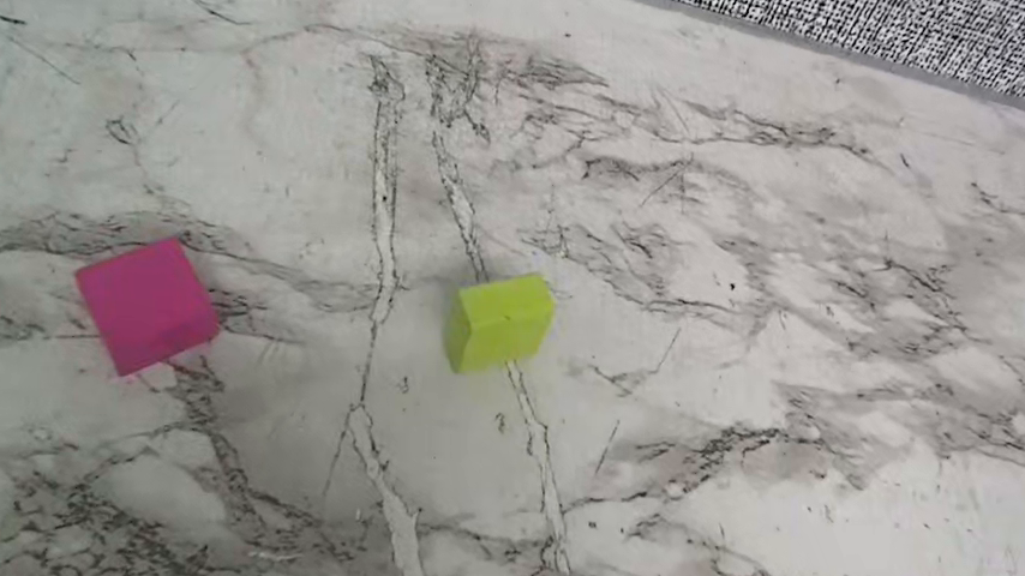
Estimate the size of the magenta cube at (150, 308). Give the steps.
Physical size ≈ 3.3 cm
Opposite edges: (127, 253), (171, 357)
Apparent size = √((171 - 127)² + (357 - 253)²) = 113 px
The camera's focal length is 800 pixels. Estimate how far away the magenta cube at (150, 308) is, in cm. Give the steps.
Distance from the camera = focal length · physical size / apparent size = 800 · 3.3 / 113 = 23.4 cm
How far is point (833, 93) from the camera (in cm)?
43.1
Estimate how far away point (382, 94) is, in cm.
33.4
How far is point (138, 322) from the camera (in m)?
0.237
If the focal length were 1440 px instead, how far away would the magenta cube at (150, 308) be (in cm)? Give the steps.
Distance from the camera = focal length · physical size / apparent size = 1440 · 3.3 / 113 = 42.1 cm
